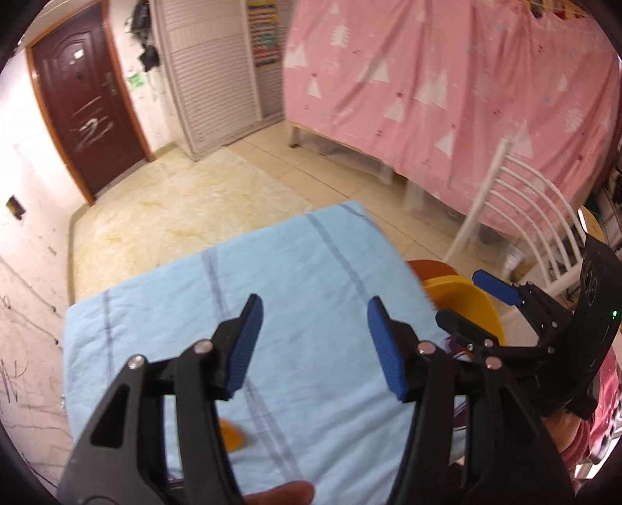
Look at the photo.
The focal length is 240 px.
Operator: Work out how far point 352,180 is from point 411,414.
(A) 281 centimetres
(B) 496 centimetres
(C) 159 centimetres
(D) 90 centimetres
Robot: C
Operator: What is the depth value of point 411,414?
(A) 11 centimetres
(B) 19 centimetres
Robot: B
Operator: What's the distance to point 352,180 from the camera position?
(A) 89 centimetres
(B) 49 centimetres
(C) 26 centimetres
(D) 164 centimetres
Robot: D
Operator: Tell me whether point 219,118 is closer to the camera than point 354,189.
(A) No
(B) Yes
Robot: A
Operator: Based on this photo, what's the distance between point 217,106 and point 219,118?
(A) 75 centimetres
(B) 22 centimetres
(C) 41 centimetres
(D) 12 centimetres
Robot: D
Operator: Give me the range from the camera to point 186,108.
(A) 153 centimetres
(B) 93 centimetres
(C) 35 centimetres
(D) 57 centimetres
Robot: A
Operator: how far away is point 521,241 from the camera in this shot
(A) 94 centimetres
(B) 145 centimetres
Robot: A
Operator: How far is point 521,241 away from point 354,189?
(A) 31 centimetres
(B) 112 centimetres
(C) 59 centimetres
Robot: B
